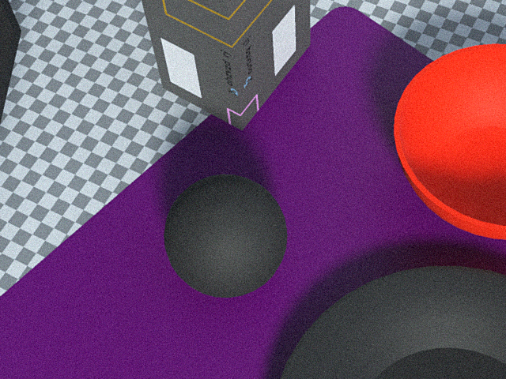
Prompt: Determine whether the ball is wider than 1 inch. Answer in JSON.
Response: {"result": true}

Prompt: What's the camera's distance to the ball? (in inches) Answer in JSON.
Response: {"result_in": 18.2}

